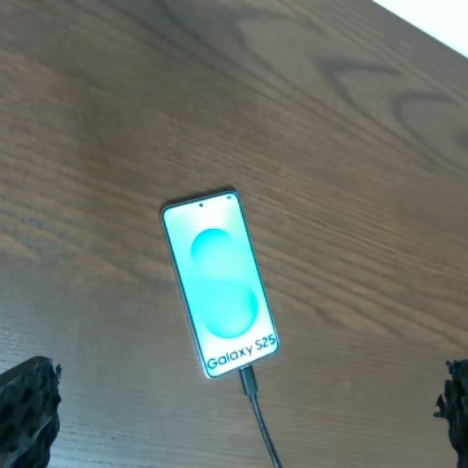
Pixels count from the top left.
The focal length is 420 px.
Would you say the phone @ (204,226) is wider than 3 cm?
Yes.
How far is the phone @ (204,226) from me, looking through this camera? Answer in centimeters. Digits only.
35.3
